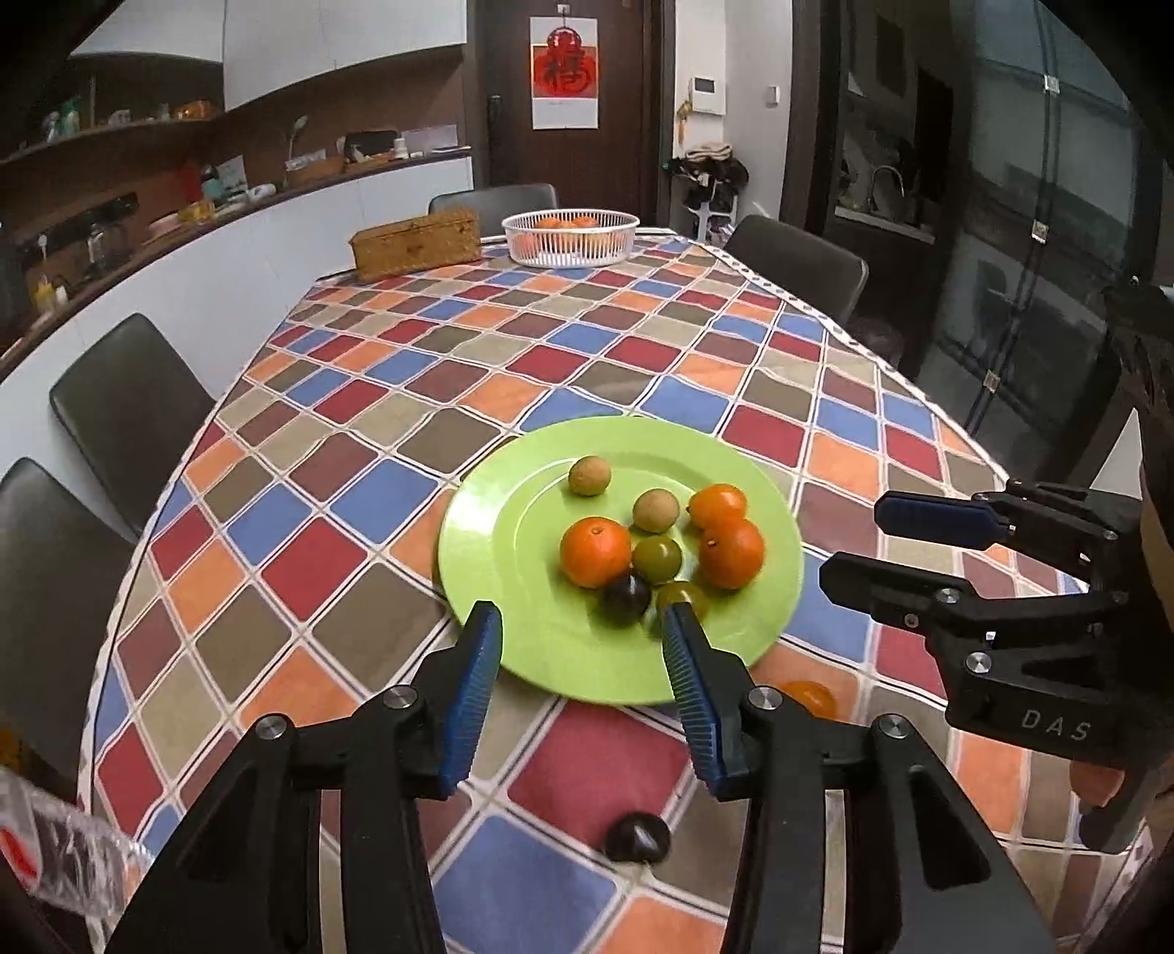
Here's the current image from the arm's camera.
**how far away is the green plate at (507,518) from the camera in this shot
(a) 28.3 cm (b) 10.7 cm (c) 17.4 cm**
a

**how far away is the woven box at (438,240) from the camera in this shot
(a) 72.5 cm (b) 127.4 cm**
a

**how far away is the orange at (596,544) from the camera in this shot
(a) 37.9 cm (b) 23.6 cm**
b

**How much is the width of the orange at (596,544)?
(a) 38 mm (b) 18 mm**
a

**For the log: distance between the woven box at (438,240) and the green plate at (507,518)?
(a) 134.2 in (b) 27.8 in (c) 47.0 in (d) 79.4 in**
b

